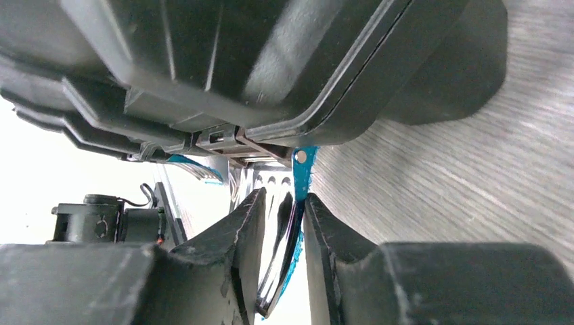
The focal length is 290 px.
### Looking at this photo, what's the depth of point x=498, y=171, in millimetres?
~137 mm

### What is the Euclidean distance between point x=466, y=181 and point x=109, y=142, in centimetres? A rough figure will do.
~27 cm

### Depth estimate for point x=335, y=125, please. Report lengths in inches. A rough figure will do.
~3 in

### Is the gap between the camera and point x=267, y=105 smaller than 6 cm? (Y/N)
N

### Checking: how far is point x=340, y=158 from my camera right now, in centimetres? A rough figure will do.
~22 cm

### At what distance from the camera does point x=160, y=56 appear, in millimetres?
~67 mm

